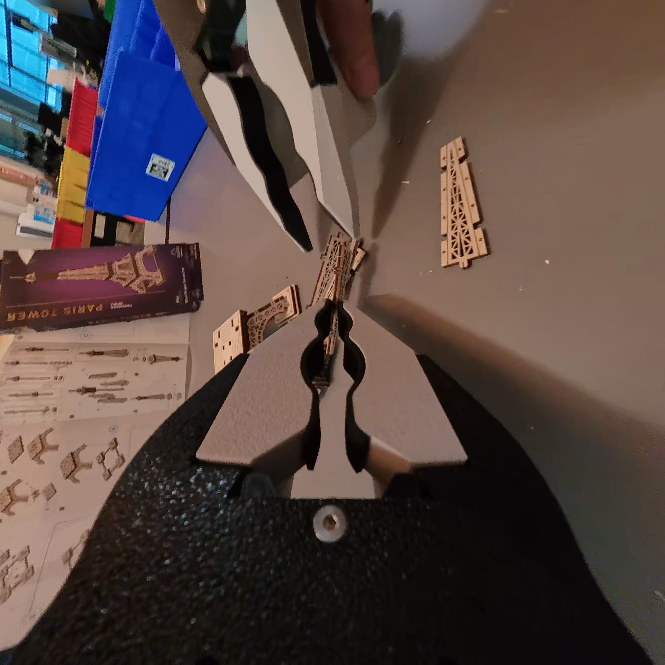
Can you estimate how far the surface at <26, 97> is from the surface at <551, 452> (millimeters)?
7352

Can you estimate how far the surface at <224, 146> is from the surface at <3, 558> (millimeters)?
380

Can you estimate how far the surface at <204, 107> is from the surface at <99, 35> (millimeters)?
3809

How far back from the lens is the surface at <204, 107> (millimeters)?
160

